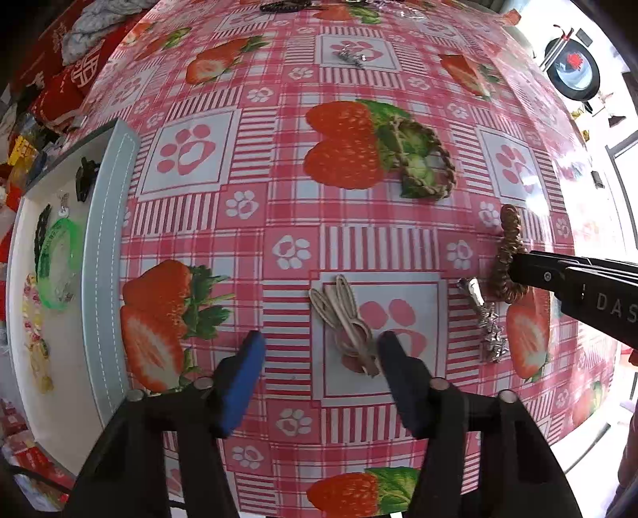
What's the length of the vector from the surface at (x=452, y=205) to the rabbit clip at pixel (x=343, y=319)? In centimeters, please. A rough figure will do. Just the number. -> 10
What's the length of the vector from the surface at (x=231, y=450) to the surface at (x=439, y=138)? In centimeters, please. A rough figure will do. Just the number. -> 24
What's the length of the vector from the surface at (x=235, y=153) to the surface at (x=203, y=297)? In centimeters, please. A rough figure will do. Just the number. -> 9
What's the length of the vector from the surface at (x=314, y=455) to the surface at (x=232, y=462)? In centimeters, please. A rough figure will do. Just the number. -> 5
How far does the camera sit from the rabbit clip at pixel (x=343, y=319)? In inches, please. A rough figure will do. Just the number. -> 5
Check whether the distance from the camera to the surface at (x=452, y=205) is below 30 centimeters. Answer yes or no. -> yes
